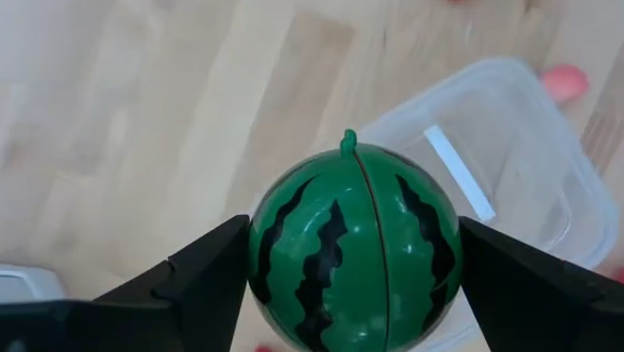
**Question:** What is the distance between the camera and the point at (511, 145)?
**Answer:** About 253 millimeters

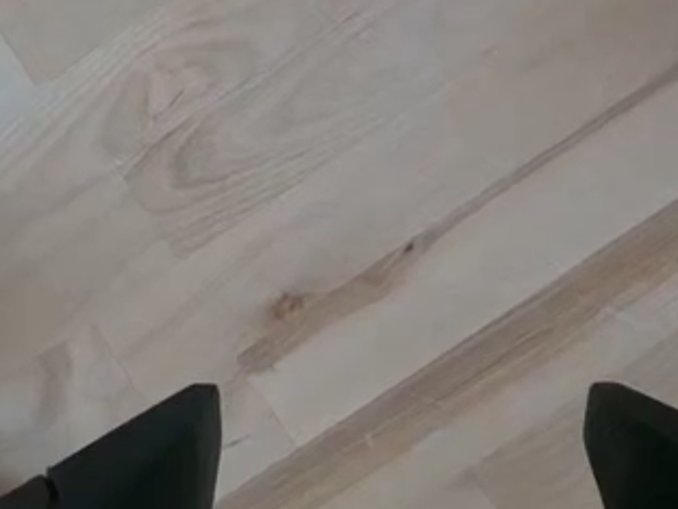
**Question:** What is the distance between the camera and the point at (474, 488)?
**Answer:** About 296 millimeters

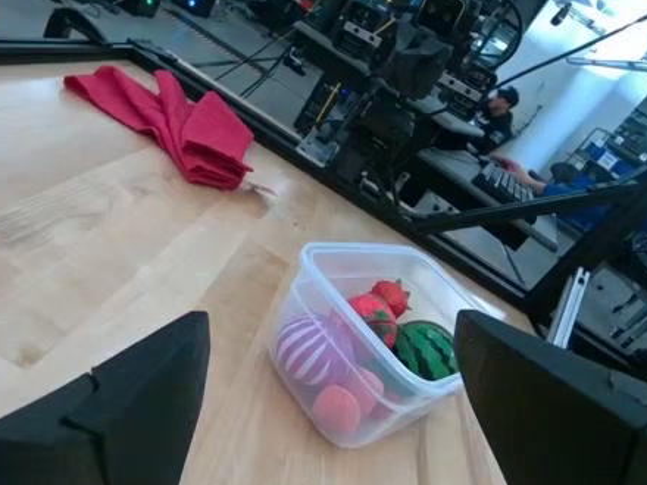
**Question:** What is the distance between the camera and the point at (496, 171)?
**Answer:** About 1129 millimeters

